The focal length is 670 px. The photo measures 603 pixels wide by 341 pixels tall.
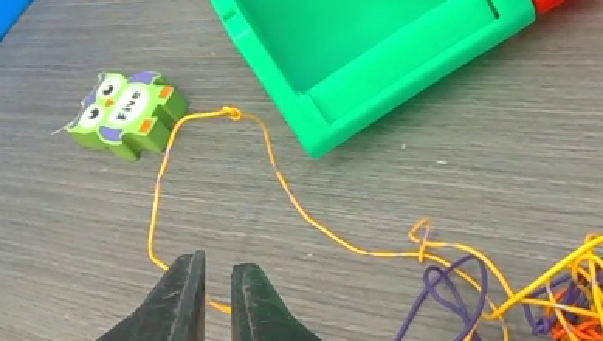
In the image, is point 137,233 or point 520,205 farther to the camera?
point 137,233

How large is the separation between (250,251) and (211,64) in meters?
0.143

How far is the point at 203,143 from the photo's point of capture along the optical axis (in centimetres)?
38.6

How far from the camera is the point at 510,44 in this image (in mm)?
346

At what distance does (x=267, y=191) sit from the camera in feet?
1.147

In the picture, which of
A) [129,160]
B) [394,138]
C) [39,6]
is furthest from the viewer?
[39,6]

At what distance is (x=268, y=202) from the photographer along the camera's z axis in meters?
0.346

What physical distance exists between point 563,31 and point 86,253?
0.275 meters

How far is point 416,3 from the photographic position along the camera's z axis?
1.254 ft

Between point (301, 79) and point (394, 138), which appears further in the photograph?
point (301, 79)

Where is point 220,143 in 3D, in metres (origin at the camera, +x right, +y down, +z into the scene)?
(-0.047, -0.015, 0.381)

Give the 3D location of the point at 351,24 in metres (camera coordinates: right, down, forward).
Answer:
(0.027, -0.083, 0.393)

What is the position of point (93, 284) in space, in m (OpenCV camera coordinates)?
(-0.115, 0.063, 0.357)

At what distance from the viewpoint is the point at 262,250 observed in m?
0.330

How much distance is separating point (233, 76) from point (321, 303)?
0.165 meters

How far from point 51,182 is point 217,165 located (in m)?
0.123

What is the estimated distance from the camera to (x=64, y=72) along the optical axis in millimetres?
480

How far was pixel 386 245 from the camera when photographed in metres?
0.308

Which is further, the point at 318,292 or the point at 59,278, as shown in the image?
the point at 59,278

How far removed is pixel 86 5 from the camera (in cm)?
51.9

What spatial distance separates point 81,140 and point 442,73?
0.741 feet

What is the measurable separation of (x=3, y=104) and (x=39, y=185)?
0.105 metres

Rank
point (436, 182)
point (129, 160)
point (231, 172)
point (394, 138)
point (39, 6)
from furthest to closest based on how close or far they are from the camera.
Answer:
1. point (39, 6)
2. point (129, 160)
3. point (231, 172)
4. point (394, 138)
5. point (436, 182)
